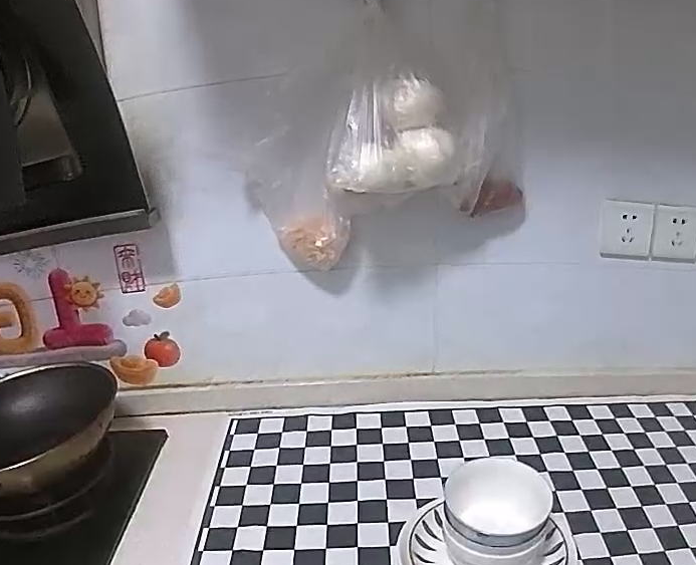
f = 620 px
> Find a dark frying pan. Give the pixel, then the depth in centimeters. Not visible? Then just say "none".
20,433, 84 cm
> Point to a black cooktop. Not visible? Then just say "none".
121,492
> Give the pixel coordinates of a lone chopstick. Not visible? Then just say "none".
none
